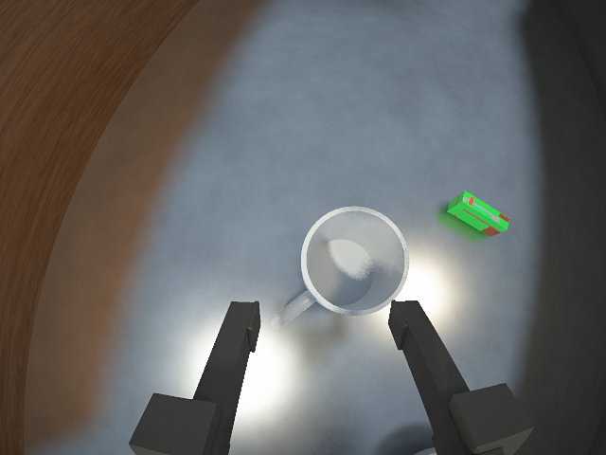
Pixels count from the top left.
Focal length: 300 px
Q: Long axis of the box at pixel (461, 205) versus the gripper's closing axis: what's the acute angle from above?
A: 28°.
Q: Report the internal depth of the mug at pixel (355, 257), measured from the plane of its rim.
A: 8.0 cm.
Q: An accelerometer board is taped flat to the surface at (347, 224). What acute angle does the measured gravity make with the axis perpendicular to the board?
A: 89°.
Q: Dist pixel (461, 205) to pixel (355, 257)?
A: 11.9 cm.
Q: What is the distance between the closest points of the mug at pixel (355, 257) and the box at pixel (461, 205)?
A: 9.6 cm.
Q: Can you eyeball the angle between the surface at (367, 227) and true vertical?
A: 1°.
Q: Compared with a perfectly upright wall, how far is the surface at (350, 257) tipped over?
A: 90°.
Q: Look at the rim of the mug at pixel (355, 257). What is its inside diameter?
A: 6.7 cm.
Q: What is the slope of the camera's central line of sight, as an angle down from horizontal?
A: 75°.
